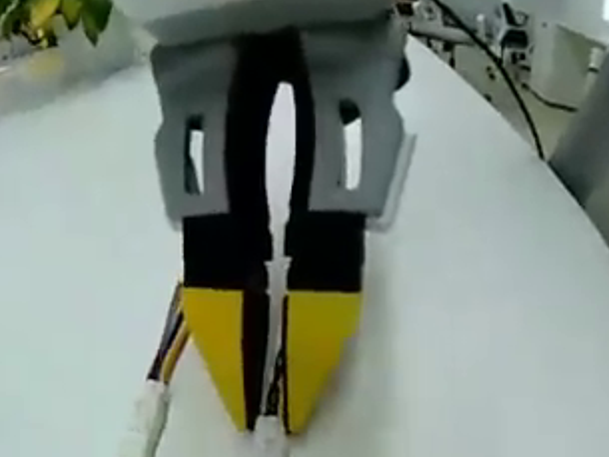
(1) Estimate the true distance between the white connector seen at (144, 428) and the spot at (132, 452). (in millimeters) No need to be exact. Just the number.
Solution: 10
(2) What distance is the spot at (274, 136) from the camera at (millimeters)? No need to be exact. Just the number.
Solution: 338
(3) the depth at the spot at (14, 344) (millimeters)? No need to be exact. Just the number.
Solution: 161
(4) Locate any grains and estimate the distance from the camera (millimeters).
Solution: Not found.
